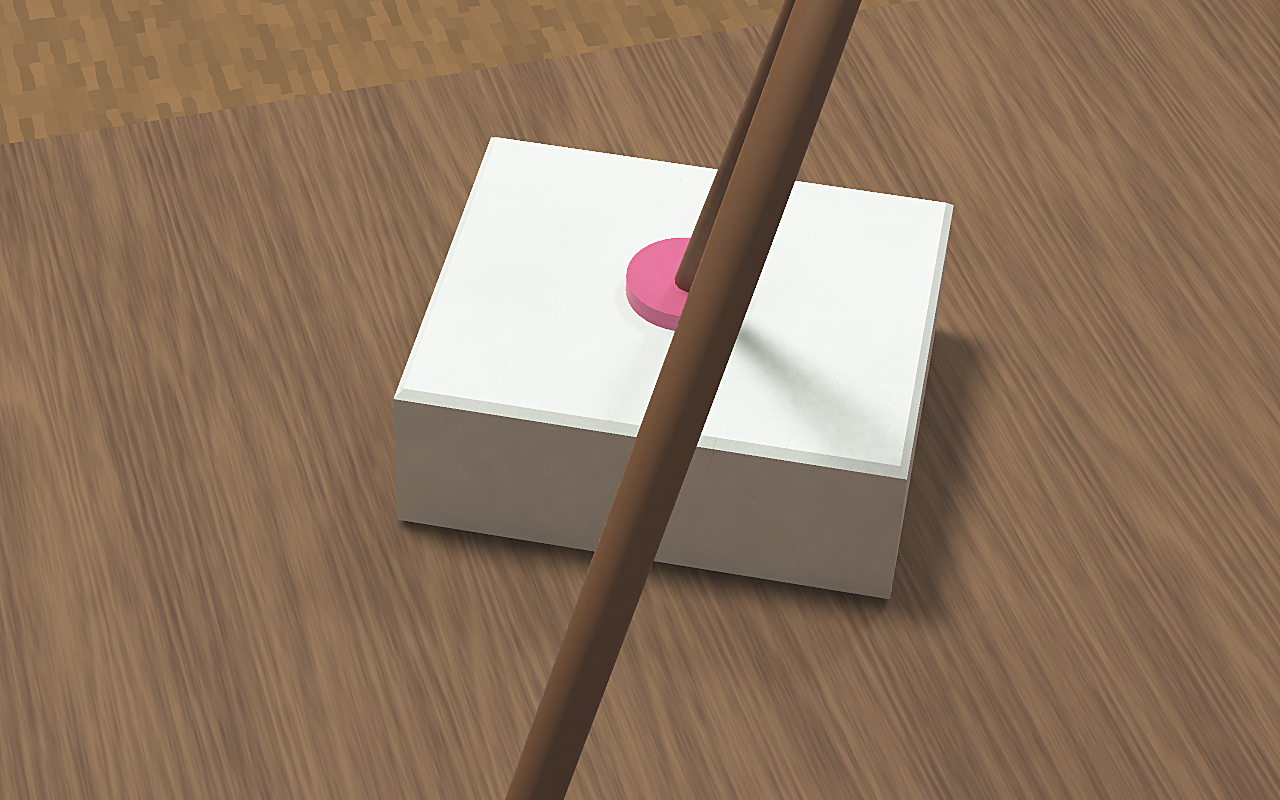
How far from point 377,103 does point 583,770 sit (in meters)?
0.255

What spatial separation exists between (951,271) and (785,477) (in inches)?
5.37

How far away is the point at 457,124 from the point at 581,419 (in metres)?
0.179

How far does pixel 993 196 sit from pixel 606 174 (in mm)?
130

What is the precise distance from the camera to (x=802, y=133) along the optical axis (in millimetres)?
352

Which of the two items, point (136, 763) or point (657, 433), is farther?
point (136, 763)

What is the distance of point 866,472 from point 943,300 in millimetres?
123

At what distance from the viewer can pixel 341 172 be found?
31.31 inches

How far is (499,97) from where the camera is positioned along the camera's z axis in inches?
32.42

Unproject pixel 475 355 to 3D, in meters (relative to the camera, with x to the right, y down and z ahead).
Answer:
(-0.039, -0.011, 0.675)

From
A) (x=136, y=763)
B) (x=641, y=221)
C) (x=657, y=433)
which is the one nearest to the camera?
(x=657, y=433)

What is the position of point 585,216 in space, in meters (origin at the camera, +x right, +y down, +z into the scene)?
(-0.014, -0.047, 0.715)

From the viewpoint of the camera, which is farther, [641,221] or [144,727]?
[641,221]

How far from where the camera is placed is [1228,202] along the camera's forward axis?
0.800 m

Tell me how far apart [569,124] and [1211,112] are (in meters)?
0.190

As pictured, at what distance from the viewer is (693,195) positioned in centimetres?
72.2

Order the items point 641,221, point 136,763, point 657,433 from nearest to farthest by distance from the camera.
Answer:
point 657,433 → point 136,763 → point 641,221

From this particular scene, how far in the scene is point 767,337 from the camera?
683mm

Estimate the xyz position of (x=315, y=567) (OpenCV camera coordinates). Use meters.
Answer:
(-0.079, 0.041, 0.683)

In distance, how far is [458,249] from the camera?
703 millimetres

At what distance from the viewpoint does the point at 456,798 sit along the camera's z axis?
2.077ft

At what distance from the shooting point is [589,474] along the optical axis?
67.0 cm
